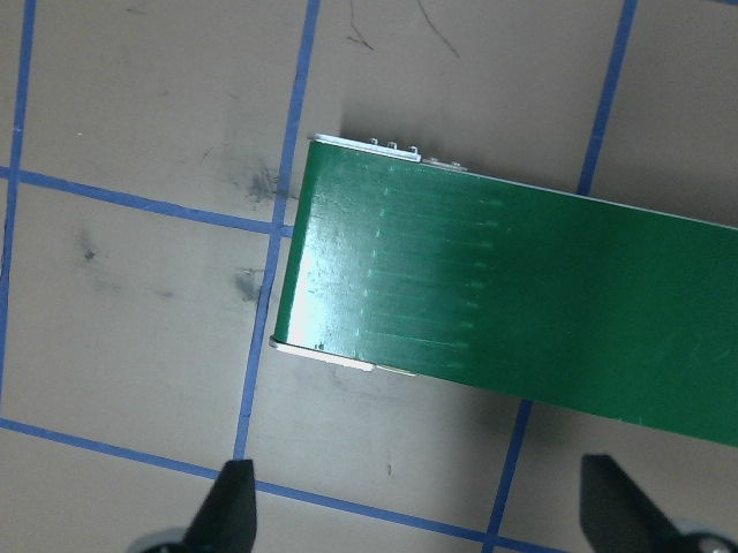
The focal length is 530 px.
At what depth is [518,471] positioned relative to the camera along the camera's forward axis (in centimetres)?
47.0

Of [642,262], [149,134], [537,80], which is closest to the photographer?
[642,262]

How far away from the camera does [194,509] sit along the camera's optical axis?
50.5 cm

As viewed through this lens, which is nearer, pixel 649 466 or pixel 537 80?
pixel 537 80

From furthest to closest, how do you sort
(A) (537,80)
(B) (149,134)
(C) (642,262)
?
(B) (149,134) > (A) (537,80) > (C) (642,262)

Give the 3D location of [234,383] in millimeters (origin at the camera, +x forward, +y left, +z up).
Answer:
(482, 127, -99)

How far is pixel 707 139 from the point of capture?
1.366ft

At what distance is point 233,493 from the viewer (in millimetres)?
125

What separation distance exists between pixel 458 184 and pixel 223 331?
24.8 centimetres

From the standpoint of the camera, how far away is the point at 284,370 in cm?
47.6

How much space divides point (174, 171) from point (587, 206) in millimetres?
334

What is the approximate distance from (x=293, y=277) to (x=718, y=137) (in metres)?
0.347

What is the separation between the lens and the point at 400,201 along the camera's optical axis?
1.236ft

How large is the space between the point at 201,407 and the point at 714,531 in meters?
0.467

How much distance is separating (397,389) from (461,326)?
0.379 ft

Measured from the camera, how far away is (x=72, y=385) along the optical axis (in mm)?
498

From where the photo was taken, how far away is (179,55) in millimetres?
445

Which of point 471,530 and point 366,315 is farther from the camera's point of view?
point 471,530

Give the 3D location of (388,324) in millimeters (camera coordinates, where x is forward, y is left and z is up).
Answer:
(389, -9, -37)

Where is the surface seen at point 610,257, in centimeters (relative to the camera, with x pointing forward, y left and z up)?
(36.7, -16.2, 1.1)

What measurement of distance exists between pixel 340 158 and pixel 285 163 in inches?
3.57

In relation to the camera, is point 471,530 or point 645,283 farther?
point 471,530

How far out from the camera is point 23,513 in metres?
0.523
